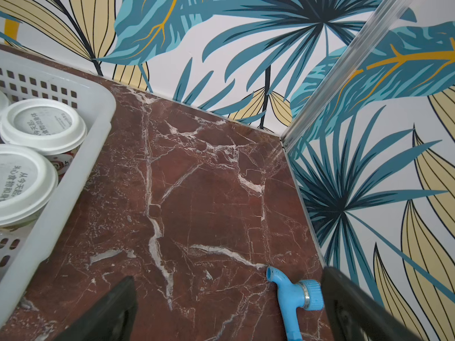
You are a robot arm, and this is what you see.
Q1. what is distance of the white lid near x=10, y=179 to the camera
[inches] Digits only.
A1. 7.0

Q2. Does the TCP fall short of the basket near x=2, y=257 after 1.2 inches along its heading? Reply YES or NO.
A2. YES.

Q3. need to line the fingers up with the basket, which way, left or right?
A3. left

Q4. Is the gripper currently to the right of the white lid near x=10, y=179, so that it must move left? Reply YES or NO.
A4. YES.

